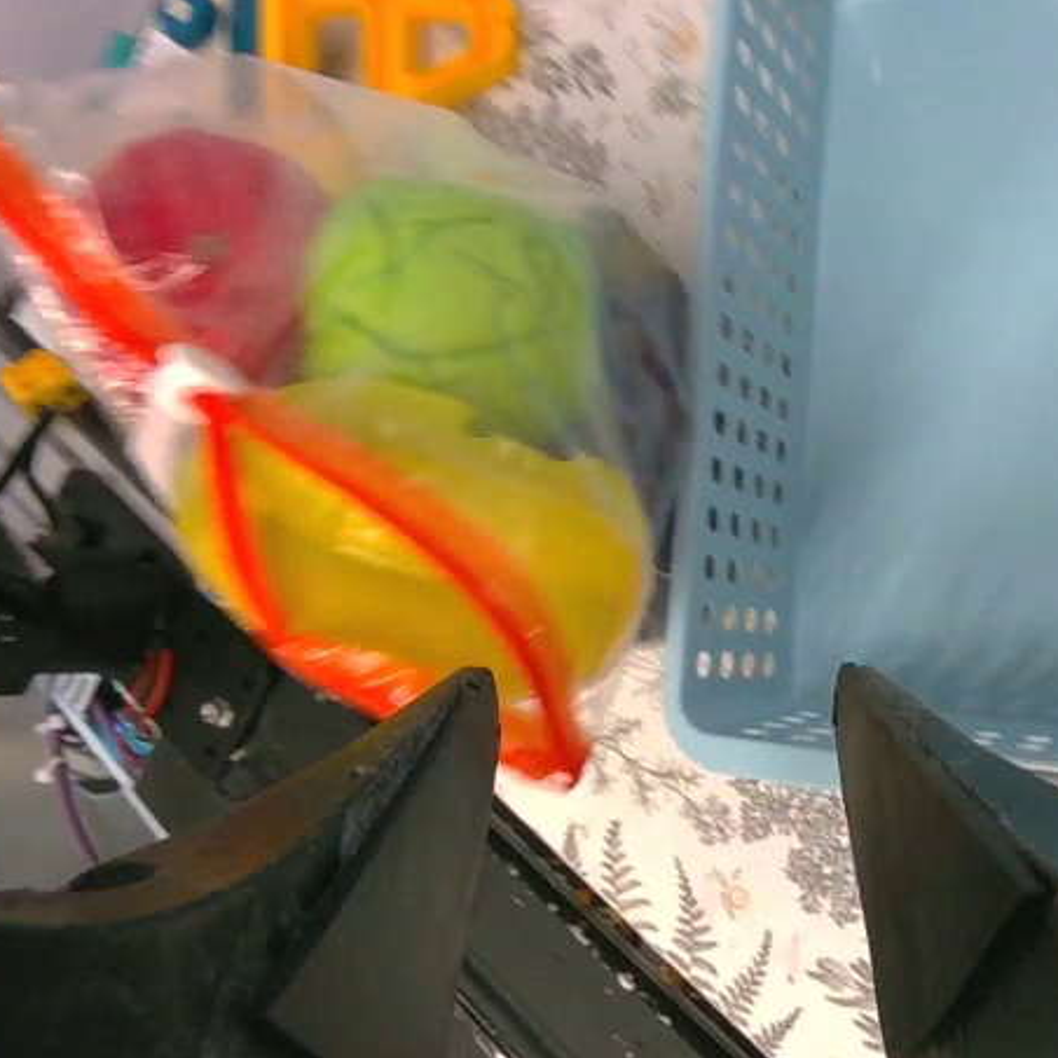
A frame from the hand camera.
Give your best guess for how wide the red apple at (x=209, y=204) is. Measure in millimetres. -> A gripper closing on the red apple at (x=209, y=204) needs an opening of about 50 millimetres.
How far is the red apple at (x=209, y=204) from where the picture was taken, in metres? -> Relative to the camera, the red apple at (x=209, y=204) sits at a depth of 0.221 metres.
